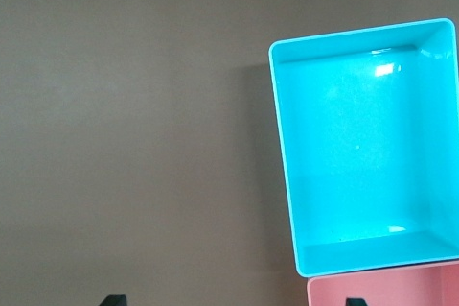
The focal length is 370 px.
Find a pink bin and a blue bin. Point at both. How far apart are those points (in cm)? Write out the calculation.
Pink bin: at (426, 304), depth: about 61.5 cm
Blue bin: at (367, 98), depth: about 57.9 cm
Offset across the image: about 35.4 cm
Depth offset = 61.5 - 57.9 = 3.6 cm
Total distance = sqrt(offset across the image^2 + depth offset^2) = sqrt(35.4^2 + 3.6^2) = 35.6 cm
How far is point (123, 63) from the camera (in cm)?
58.0
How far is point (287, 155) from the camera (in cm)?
59.1
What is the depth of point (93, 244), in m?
0.61
